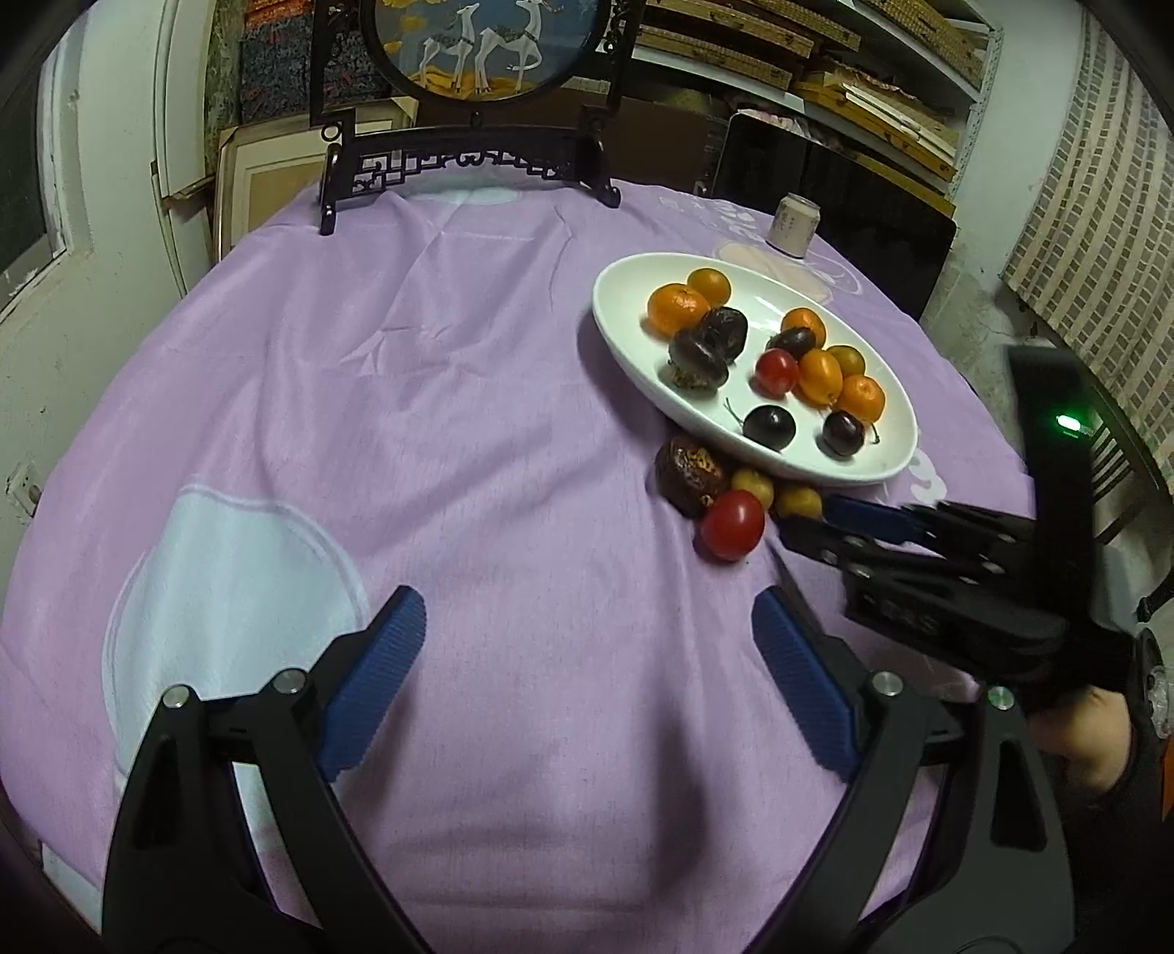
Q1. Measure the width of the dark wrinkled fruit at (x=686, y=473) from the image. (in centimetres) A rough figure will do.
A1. 4 cm

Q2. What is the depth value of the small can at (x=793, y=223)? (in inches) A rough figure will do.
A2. 21 in

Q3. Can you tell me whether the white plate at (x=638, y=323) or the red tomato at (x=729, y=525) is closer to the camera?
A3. the red tomato

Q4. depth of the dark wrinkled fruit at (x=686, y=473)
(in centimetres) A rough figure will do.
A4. 21 cm

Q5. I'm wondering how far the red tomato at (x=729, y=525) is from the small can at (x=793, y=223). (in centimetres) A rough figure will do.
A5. 56 cm

